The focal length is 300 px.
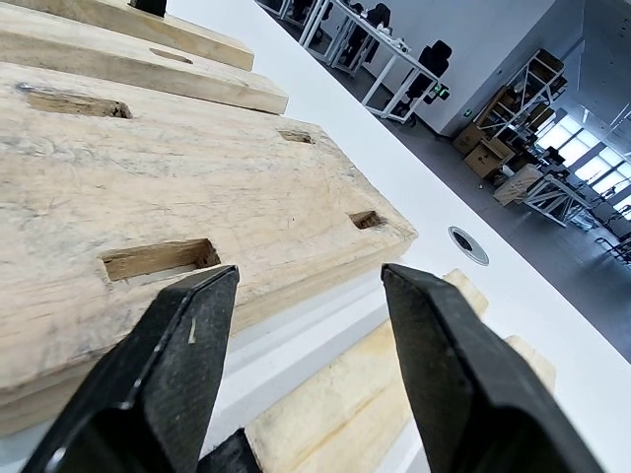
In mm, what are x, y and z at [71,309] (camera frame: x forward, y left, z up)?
(77, 62, -14)

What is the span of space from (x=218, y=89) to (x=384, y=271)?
0.218m

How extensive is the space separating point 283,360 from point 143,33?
25.4 centimetres

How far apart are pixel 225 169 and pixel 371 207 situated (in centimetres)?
10.8

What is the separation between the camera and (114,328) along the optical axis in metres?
0.080

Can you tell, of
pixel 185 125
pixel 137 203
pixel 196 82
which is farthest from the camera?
pixel 196 82

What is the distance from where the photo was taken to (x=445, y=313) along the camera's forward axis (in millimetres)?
66

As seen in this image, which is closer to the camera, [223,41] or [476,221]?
[223,41]

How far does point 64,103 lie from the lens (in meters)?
0.130

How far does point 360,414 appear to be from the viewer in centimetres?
11.5

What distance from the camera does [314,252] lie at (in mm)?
147

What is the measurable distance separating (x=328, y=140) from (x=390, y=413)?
0.216 meters

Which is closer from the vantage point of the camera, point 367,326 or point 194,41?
point 367,326

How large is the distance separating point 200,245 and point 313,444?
3.22 inches

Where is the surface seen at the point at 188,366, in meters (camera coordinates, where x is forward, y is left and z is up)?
(0.067, 0.028, -0.025)

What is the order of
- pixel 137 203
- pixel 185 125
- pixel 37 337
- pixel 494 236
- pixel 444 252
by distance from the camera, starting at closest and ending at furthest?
pixel 37 337
pixel 137 203
pixel 185 125
pixel 444 252
pixel 494 236

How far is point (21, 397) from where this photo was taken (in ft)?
0.222

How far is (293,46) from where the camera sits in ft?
1.776

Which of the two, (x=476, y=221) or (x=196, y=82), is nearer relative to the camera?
(x=196, y=82)

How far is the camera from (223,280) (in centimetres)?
9.1

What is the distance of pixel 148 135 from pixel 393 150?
0.373m

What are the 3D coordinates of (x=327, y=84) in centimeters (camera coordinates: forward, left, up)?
(49.3, -2.5, 28.1)

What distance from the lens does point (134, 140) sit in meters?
0.132
